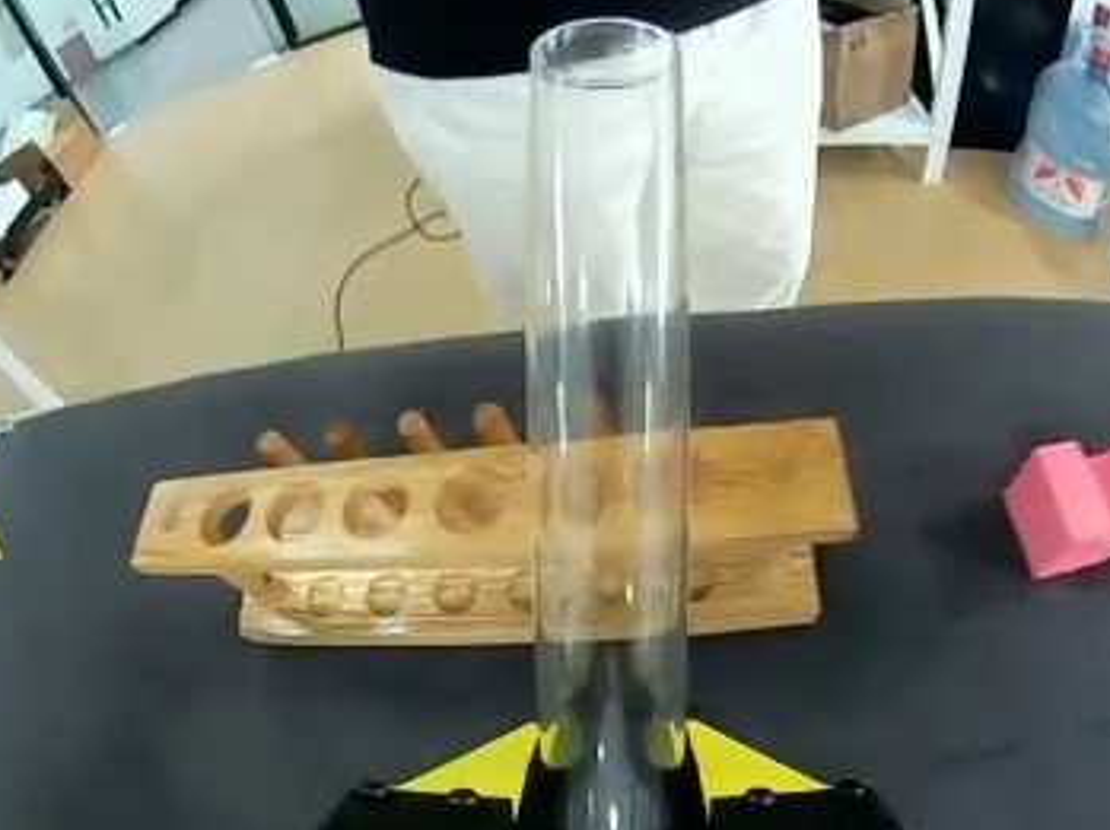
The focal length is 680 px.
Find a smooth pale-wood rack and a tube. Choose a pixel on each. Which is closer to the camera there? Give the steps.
Smooth pale-wood rack: pixel (360, 548), depth: about 18.3 cm
Tube: pixel (605, 316), depth: about 9.0 cm
Comparison: 9.0 < 18.3
Answer: tube
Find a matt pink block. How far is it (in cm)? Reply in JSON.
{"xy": [1079, 510], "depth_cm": 20.9}
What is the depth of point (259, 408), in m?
0.33
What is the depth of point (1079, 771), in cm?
19.9
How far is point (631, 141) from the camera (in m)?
0.09
